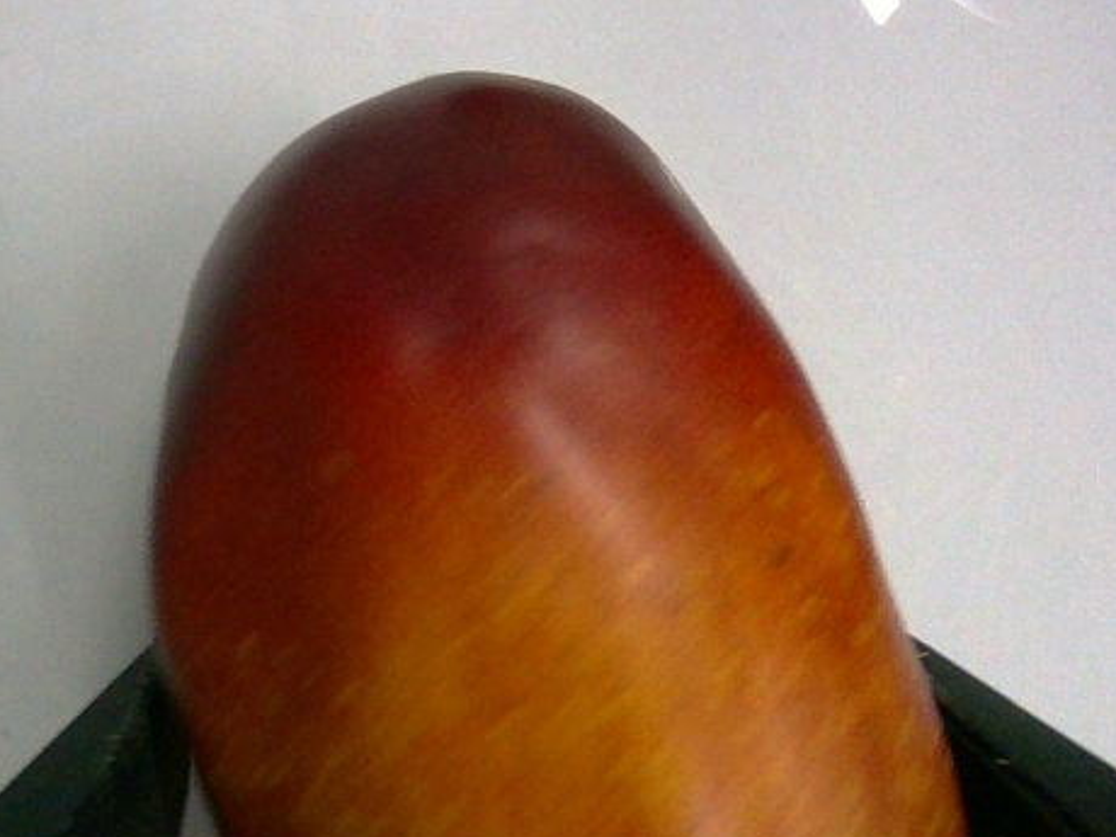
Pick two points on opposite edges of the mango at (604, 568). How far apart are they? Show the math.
Actual span ≈ 5.4 cm
Endpoints: (183, 715), (849, 483)
Span in the image = sqrt((849 - 183)^2 + (715 - 483)^2) = 705 px
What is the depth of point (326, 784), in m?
0.066
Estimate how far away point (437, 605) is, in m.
0.063
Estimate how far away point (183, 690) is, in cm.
7.7
